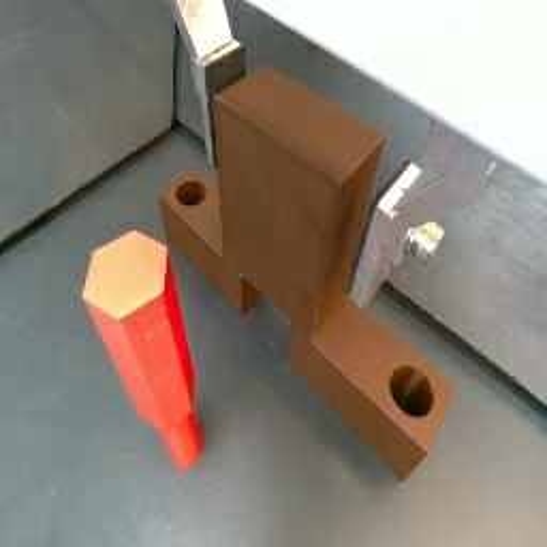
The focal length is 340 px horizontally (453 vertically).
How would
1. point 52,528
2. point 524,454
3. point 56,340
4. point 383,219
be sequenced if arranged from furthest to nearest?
point 56,340 → point 524,454 → point 52,528 → point 383,219

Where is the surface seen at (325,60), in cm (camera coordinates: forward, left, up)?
(23.0, -4.1, 11.1)

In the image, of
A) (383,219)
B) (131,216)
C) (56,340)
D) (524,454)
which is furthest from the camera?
(131,216)

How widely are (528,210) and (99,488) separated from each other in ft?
0.785

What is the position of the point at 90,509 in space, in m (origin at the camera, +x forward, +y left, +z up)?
(0.148, 0.079, -0.078)

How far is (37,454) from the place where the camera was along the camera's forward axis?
0.520 feet

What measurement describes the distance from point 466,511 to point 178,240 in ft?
0.626

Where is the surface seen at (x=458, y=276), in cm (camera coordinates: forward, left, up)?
(18.9, -10.9, 0.0)

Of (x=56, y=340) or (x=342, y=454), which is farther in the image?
(x=56, y=340)

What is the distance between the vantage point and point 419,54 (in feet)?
0.210

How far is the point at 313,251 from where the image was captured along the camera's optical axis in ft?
0.426

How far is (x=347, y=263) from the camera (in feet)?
0.497

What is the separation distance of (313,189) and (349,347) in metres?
0.068

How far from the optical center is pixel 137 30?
0.268m

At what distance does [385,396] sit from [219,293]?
0.354 ft

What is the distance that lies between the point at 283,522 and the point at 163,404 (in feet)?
0.247

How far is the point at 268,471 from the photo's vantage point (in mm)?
159

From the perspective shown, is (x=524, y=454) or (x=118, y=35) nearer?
(x=524, y=454)

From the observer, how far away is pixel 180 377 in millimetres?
109

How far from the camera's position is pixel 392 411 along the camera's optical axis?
0.144 m

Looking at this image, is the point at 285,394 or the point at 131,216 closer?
the point at 285,394

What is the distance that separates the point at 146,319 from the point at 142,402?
0.123 feet

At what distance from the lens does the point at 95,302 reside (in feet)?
0.265
